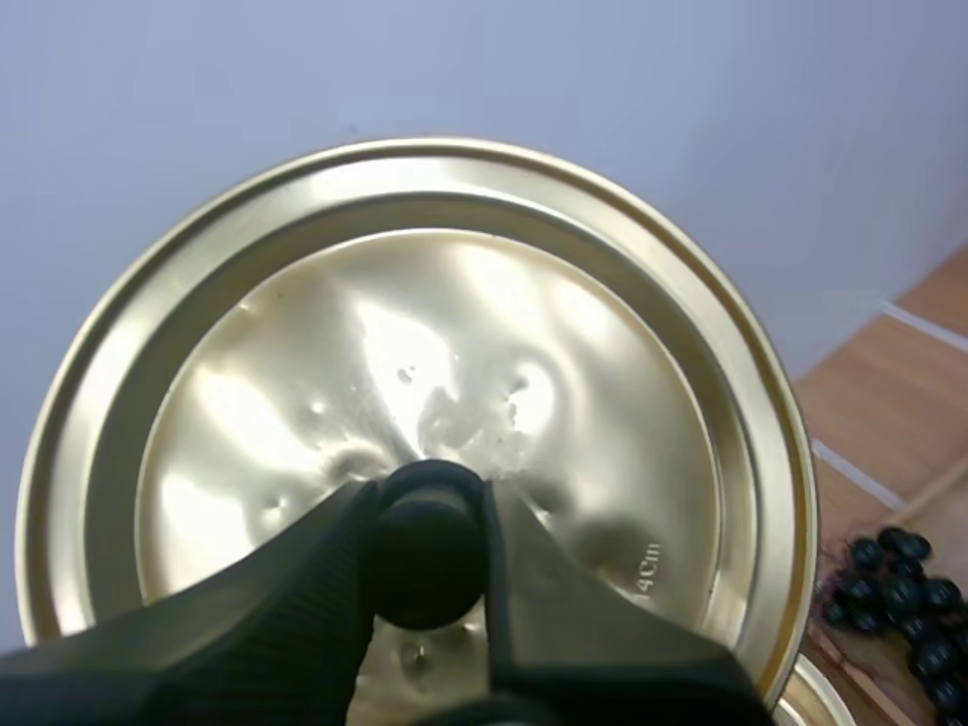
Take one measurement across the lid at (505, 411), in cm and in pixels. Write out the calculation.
Actual size ≈ 18.0 cm
Edge pixels: (58, 374), (805, 437)
Apparent size = √((805 − 58)² + (437 − 374)²) = 750 px
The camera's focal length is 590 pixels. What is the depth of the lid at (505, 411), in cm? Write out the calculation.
Depth = focal length × actual size / apparent size = 590 × 18.0 / 750 = 14.2 cm
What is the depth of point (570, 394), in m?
0.153
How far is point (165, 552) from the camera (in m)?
0.145
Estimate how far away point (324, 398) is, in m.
0.149
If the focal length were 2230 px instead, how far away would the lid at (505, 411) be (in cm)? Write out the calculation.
Depth = focal length × actual size / apparent size = 2230 × 18.0 / 750 = 53.5 cm
